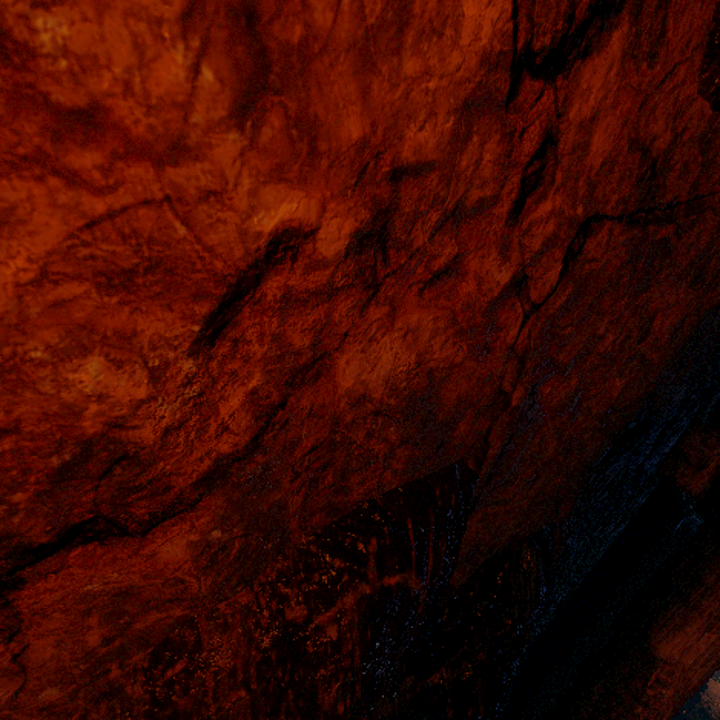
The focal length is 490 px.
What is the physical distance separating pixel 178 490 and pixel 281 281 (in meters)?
0.50

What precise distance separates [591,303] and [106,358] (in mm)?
1573

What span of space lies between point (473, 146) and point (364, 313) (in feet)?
1.46

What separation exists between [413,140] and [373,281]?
0.30m

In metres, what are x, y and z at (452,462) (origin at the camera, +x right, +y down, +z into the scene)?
(0.34, 0.38, 1.73)

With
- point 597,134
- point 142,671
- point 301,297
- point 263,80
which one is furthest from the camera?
point 597,134

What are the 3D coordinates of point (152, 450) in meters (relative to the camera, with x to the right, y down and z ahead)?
(-0.41, 0.18, 0.98)

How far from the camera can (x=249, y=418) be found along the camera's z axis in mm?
1115

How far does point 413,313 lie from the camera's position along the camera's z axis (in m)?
1.35

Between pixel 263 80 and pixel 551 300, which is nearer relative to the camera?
pixel 263 80

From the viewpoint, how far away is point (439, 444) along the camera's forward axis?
164cm

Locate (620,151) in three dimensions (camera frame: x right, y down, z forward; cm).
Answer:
(78, -61, 150)

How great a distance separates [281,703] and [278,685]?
58 mm

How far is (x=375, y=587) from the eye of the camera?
1.48 m

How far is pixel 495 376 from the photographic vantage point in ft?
5.49

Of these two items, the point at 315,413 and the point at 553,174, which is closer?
the point at 315,413

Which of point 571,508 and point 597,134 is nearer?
point 597,134

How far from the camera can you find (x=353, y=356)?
128cm

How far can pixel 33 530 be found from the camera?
0.91 m

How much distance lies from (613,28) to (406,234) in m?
0.70

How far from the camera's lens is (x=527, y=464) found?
197 centimetres

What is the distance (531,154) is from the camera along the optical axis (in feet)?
4.20

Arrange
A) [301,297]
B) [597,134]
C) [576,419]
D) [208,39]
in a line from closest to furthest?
1. [208,39]
2. [301,297]
3. [597,134]
4. [576,419]
